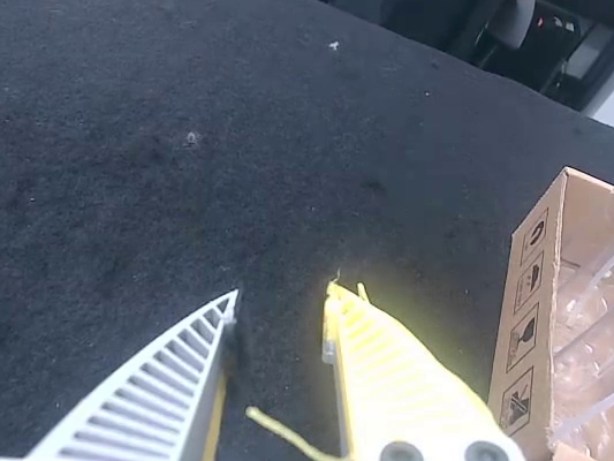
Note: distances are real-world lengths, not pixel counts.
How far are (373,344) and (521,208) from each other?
0.828ft

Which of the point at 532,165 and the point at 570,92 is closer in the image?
the point at 532,165

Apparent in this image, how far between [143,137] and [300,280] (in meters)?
0.12

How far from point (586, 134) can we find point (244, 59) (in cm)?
26.7

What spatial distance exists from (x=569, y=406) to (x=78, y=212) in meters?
0.24

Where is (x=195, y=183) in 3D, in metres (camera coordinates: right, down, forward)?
(-0.060, -0.025, 0.278)

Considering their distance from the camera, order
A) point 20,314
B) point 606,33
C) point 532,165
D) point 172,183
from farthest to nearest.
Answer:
point 606,33, point 532,165, point 172,183, point 20,314

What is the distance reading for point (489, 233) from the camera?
0.30 m

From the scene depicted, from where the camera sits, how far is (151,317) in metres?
0.22

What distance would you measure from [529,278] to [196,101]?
0.22 m

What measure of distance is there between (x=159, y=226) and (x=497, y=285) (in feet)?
0.58

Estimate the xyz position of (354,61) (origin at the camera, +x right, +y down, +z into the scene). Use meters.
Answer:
(0.036, -0.129, 0.398)

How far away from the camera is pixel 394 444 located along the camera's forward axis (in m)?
0.08

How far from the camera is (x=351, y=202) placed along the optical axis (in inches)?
11.65

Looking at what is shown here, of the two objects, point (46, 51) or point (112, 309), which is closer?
point (112, 309)

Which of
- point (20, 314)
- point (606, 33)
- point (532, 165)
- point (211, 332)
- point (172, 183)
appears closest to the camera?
point (211, 332)

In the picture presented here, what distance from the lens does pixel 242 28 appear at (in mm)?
398

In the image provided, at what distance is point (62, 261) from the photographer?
230 mm

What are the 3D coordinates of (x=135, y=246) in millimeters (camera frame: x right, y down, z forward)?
(-80, 7, 243)

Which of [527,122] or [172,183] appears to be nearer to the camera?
[172,183]

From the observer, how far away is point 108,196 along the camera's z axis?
25.9 centimetres

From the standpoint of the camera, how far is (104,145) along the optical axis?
11.09 inches

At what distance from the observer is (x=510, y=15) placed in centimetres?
99.7
